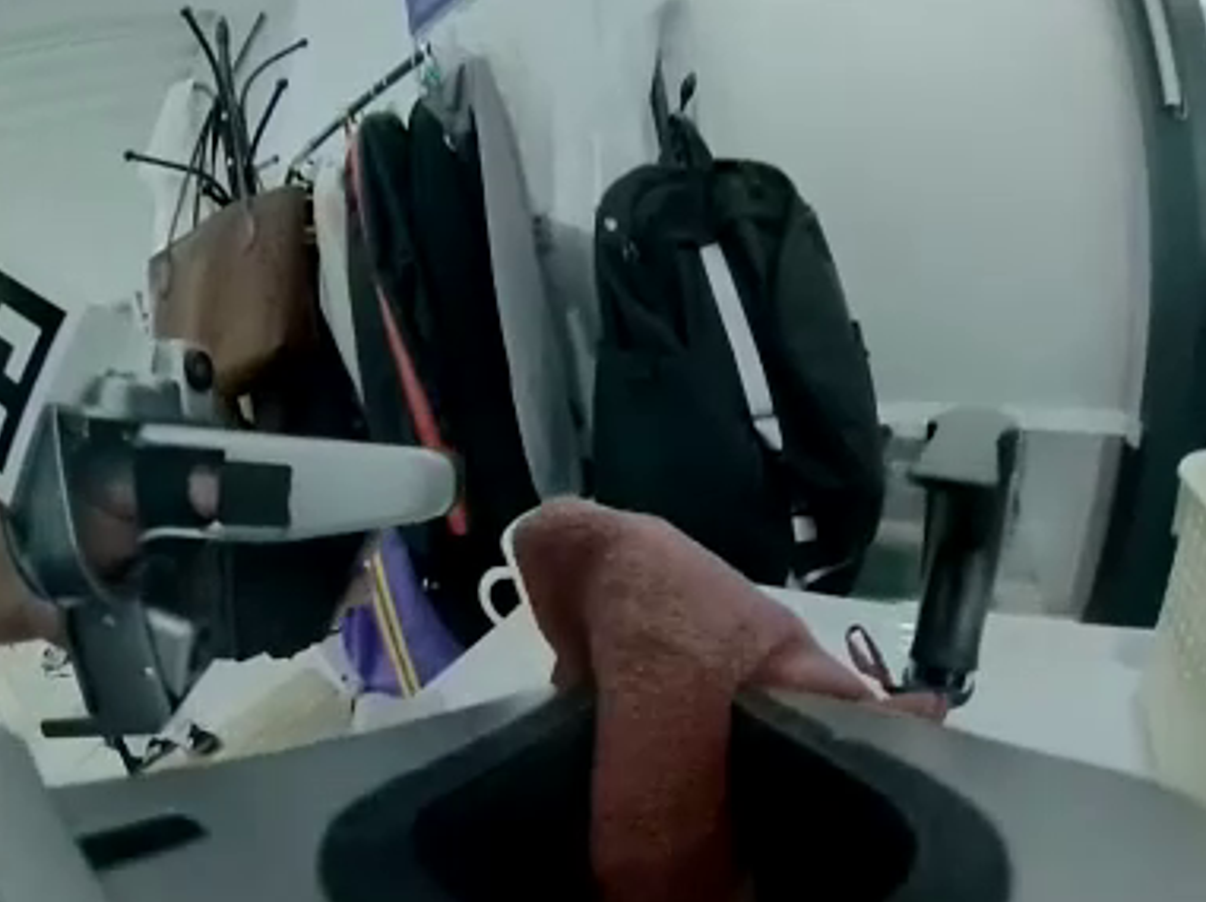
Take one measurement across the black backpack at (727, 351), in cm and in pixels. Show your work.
Real size: about 28.2 cm
Endpoints: (600, 350), (866, 354)
Apparent size = sqrt((866 - 600)^2 + (354 - 350)^2) = 266 px
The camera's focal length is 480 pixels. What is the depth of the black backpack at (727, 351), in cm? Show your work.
Distance from the camera = focal length * real size / apparent size = 480 * 28.2 / 266 = 50.9 cm
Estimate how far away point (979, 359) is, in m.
0.880
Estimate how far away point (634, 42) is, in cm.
48.5
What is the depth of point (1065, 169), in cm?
64.9
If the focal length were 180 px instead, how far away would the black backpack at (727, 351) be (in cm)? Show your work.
Distance from the camera = focal length * real size / apparent size = 180 * 28.2 / 266 = 19.1 cm
